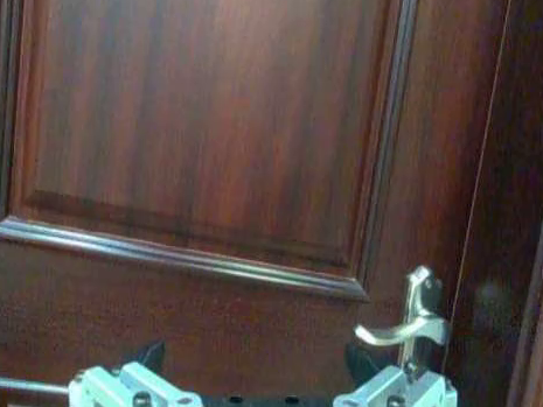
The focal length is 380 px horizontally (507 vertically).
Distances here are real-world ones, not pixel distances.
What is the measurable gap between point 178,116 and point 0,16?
0.646 ft

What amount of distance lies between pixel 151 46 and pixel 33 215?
0.192 metres

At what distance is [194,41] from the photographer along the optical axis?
41.9cm

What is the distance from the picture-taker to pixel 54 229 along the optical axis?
401 millimetres

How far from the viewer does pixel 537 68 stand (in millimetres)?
438

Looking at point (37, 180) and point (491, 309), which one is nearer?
point (37, 180)

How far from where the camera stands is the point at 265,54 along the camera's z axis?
1.424 feet

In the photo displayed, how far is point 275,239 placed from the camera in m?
0.450

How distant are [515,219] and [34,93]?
53.0 cm

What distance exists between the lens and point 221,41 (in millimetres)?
424

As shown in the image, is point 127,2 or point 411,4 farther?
point 411,4

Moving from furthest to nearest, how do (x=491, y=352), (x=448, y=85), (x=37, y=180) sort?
1. (x=448, y=85)
2. (x=491, y=352)
3. (x=37, y=180)

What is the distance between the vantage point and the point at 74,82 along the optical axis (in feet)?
1.304

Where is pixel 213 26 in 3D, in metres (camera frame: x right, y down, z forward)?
(-0.065, -0.146, 0.421)

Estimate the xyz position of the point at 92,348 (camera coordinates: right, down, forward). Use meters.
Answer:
(-0.206, 0.125, 0.416)

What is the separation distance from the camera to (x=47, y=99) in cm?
39.3

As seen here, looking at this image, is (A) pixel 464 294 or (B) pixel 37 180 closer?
(B) pixel 37 180

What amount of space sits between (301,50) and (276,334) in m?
0.250

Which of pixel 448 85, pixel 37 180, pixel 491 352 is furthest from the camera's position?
pixel 448 85

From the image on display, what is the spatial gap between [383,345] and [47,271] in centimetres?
38.0

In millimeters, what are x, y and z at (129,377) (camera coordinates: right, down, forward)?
(-59, 54, 149)

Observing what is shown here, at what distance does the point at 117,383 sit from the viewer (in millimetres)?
144

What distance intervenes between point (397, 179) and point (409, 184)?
1.6 centimetres
